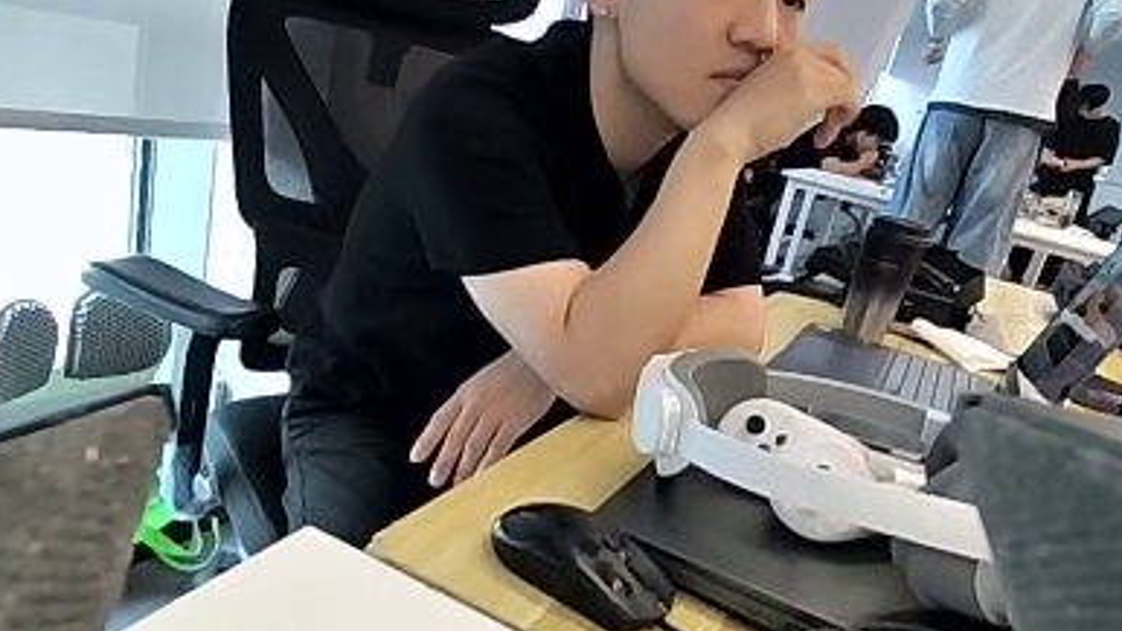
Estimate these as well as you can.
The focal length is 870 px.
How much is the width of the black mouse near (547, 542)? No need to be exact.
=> 4 centimetres
